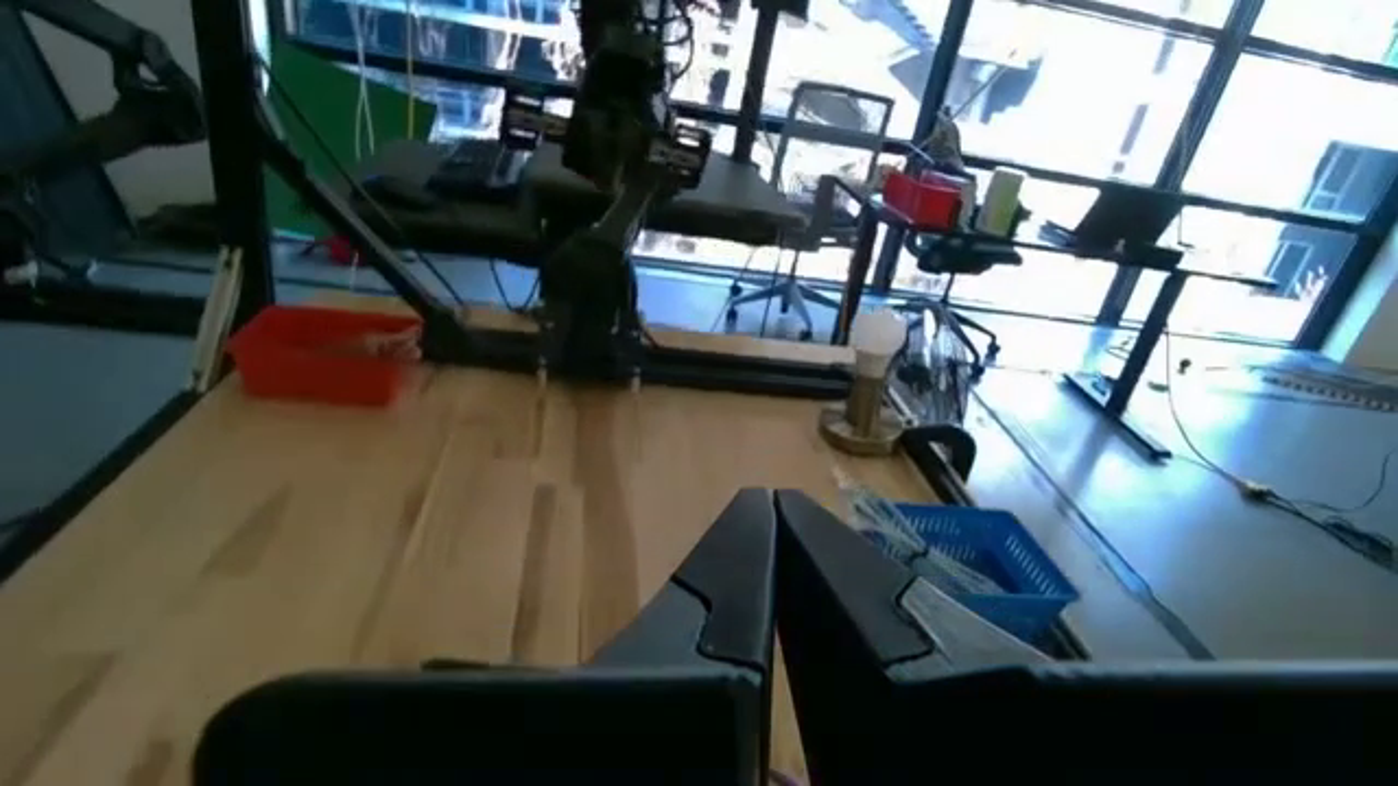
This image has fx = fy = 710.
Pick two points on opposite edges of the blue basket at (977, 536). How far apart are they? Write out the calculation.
True span ~ 12.2 cm
Opposite edges: (943, 507), (1045, 627)
Span in the image = sqrt((1045 - 943)**2 + (627 - 507)**2) = 157 px
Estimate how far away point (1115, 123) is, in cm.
373.2
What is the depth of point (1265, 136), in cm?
383.6
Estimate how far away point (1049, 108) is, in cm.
366.3
